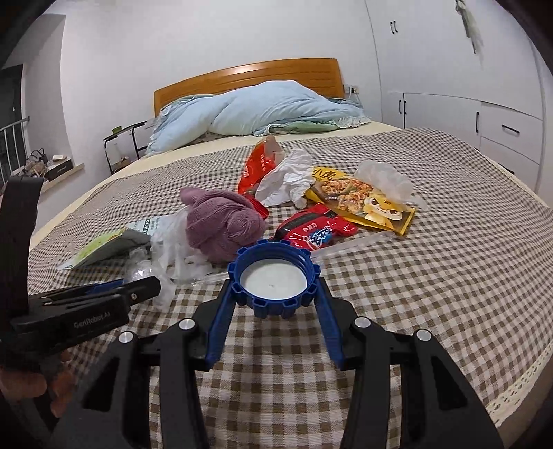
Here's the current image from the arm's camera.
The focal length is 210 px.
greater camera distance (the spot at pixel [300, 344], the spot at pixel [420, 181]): spot at pixel [420, 181]
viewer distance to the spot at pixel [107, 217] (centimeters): 38.7
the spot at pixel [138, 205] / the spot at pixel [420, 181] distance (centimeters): 57.3
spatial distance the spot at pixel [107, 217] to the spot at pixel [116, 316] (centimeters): 42.9
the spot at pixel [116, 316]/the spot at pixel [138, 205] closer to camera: spot at pixel [116, 316]
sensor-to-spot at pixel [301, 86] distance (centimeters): 112.7
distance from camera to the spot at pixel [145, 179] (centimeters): 63.4
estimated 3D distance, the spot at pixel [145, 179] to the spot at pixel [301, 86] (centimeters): 107.9
